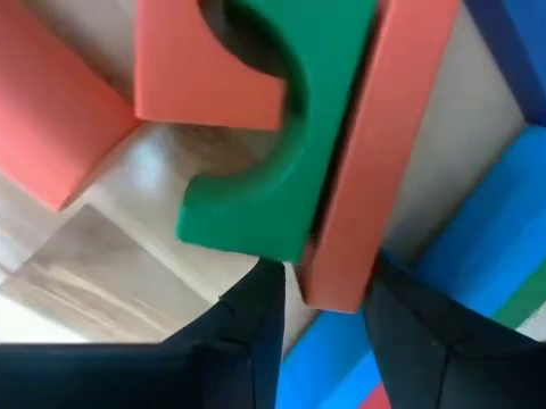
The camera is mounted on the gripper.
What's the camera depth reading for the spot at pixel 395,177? 82 mm
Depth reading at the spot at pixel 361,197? 83 mm
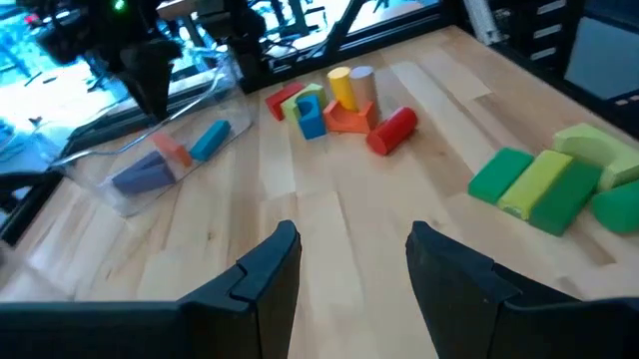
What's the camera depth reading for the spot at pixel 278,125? 480 mm
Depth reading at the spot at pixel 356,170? 363 mm
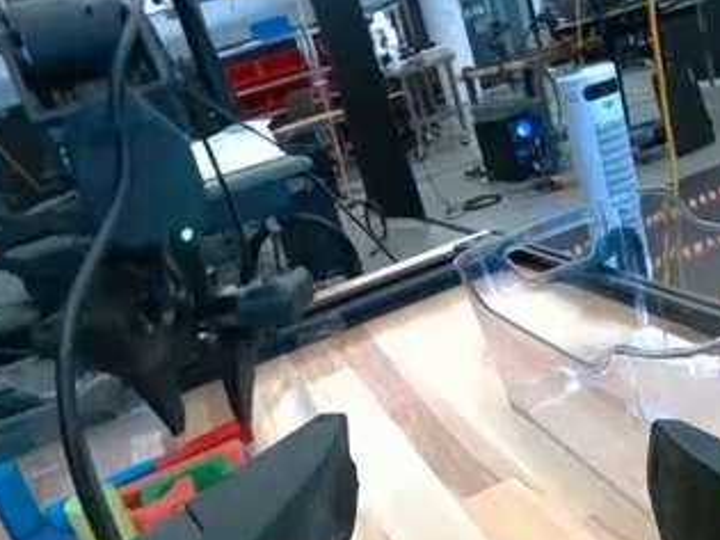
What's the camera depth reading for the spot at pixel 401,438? 491 mm
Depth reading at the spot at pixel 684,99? 4422 mm
